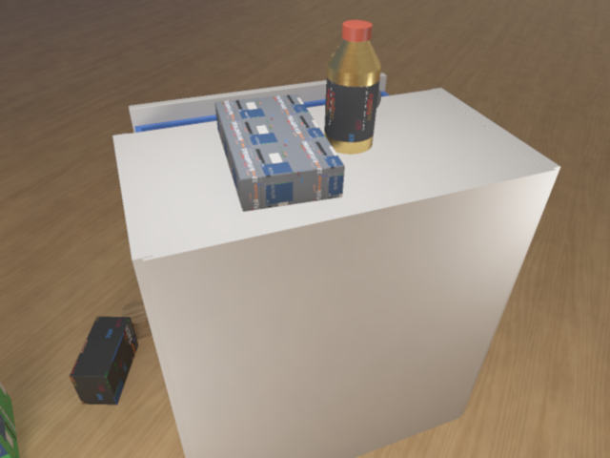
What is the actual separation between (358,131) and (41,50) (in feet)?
7.538

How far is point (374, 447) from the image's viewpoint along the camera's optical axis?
2.597 ft

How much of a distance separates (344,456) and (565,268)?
2.373ft

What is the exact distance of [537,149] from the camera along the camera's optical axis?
1611 millimetres

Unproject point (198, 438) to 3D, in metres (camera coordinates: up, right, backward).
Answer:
(-0.255, -0.129, -0.594)

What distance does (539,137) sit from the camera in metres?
1.676

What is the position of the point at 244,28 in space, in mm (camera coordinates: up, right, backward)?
(1077, -325, -2619)

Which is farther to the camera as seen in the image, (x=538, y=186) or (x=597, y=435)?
(x=597, y=435)

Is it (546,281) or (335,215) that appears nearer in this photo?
(335,215)

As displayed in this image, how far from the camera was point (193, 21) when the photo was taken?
270.1 cm

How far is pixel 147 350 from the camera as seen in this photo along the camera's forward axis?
3.105 feet

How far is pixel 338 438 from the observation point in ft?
2.386

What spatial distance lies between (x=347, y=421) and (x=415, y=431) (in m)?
0.173

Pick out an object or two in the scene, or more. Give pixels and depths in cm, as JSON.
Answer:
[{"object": "box", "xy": [277, 153], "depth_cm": 48.2}, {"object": "bottle", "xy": [352, 91], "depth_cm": 51.1}]

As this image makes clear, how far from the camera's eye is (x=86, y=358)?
0.830m

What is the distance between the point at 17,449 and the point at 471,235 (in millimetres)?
770

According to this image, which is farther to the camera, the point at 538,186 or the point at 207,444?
the point at 207,444

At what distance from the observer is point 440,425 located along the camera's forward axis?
32.85 inches
